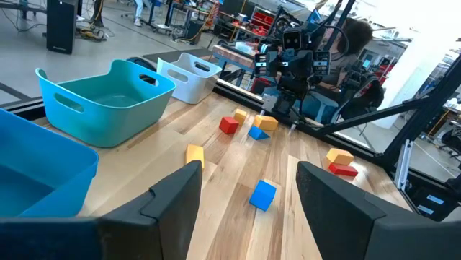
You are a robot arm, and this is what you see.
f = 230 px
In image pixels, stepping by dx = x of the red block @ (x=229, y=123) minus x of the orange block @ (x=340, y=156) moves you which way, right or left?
left
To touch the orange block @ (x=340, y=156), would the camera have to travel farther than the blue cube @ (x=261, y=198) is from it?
yes
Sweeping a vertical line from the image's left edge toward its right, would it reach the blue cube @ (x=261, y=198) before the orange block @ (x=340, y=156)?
yes
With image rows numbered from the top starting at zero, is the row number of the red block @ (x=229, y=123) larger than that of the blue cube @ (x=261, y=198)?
no
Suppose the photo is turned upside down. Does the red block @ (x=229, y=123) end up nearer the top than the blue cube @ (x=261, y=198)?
no
